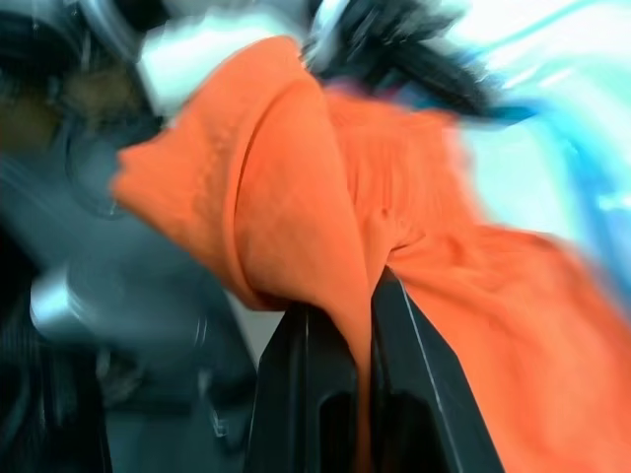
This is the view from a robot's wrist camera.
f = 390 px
What's the depth to the cloth @ 296,176?
A. 0.05 m B. 0.07 m C. 0.04 m
-> B. 0.07 m
I'd like the distance from the camera to the point at 421,369.
A. 0.06 m B. 0.17 m C. 0.12 m D. 0.09 m
-> A. 0.06 m
Determine whether the point at 463,397 is positioned at a distance of less than 0.1 m from the camera.
A. Yes B. No
-> A. Yes
Guess how far the point at 331,305 is from the lens.
A. 0.06 m B. 0.24 m C. 0.12 m D. 0.45 m
-> A. 0.06 m
Based on this photo, what's the distance between the cloth @ 296,176 and the point at 421,369? Round it.
-> 0.04 m
What's the distance to the point at 327,312 from the camera position?
A. 0.04 m B. 0.07 m
-> B. 0.07 m
Let me know the depth of the point at 310,301.
A. 0.04 m B. 0.07 m C. 0.10 m
-> B. 0.07 m
